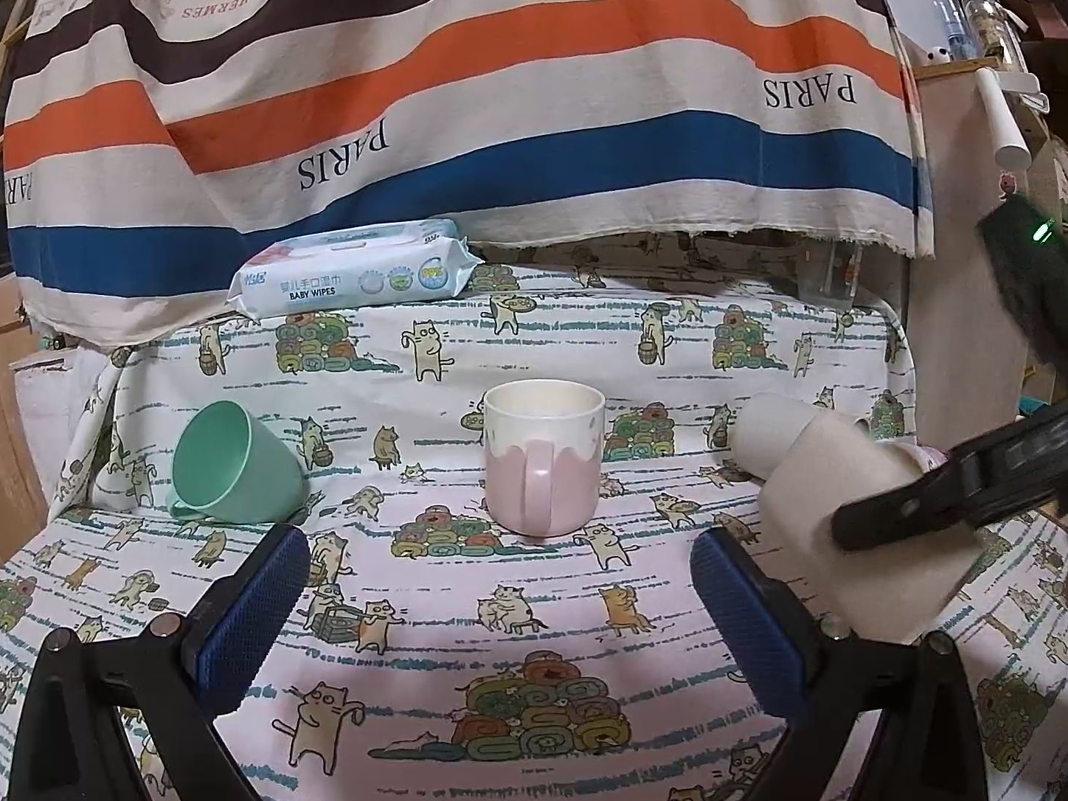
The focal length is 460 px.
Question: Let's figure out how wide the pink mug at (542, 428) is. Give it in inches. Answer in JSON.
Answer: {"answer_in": 3.0}

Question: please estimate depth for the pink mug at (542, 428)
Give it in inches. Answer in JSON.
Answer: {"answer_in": 10.7}

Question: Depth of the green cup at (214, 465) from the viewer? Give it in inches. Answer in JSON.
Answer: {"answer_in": 12.6}

